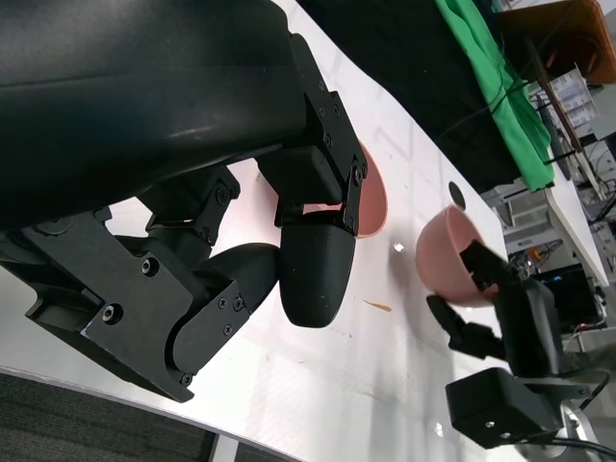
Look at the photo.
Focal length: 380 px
Input: Estimate the camera's range to the spot at x=538, y=155. [mm] Roughly is fine.
Output: Approx. 1010 mm.
Input: the depth at the spot at x=250, y=390, in mm? Roughly is fine.
Output: Approx. 260 mm.
Input: how about the spot at x=519, y=36, is it farther than 2000 mm from the camera
Output: No.
Input: Looking at this photo, is the spot at x=56, y=408 or the spot at x=372, y=387 farther from where the picture was taken?
Output: The spot at x=56, y=408.
Input: Can you estimate how far the spot at x=56, y=408 is from the spot at x=519, y=36, in mm? Roughly is fine.
Output: Approx. 1391 mm.
Input: Give the depth of the spot at x=267, y=443 relative to the camera. [mm] Roughly is fine.
Output: Approx. 254 mm.
Input: Checking: how far is the spot at x=506, y=282 from my camera right now, in mm? Roughly is fine.
Output: Approx. 351 mm.
Input: How far off is the spot at x=538, y=155 from the spot at x=372, y=387, in mm? Roughly is fine.
Output: Approx. 926 mm.
